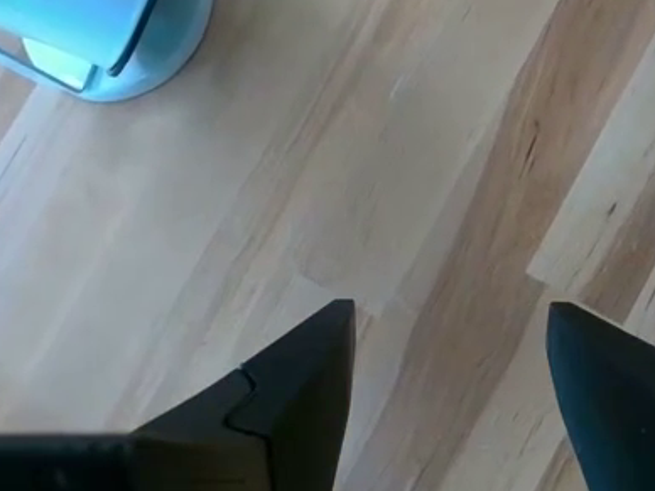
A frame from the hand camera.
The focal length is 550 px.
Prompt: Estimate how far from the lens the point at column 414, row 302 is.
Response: Approximately 23.3 centimetres.

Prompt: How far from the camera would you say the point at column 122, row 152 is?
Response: 29.0 centimetres from the camera.

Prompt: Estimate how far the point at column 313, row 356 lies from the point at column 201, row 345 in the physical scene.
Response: About 18.9 centimetres.

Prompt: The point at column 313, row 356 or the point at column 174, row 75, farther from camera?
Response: The point at column 174, row 75.

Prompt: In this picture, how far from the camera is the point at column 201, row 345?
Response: Estimated at 26.1 centimetres.

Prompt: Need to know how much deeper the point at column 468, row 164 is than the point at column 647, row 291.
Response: 3.1 centimetres, approximately.

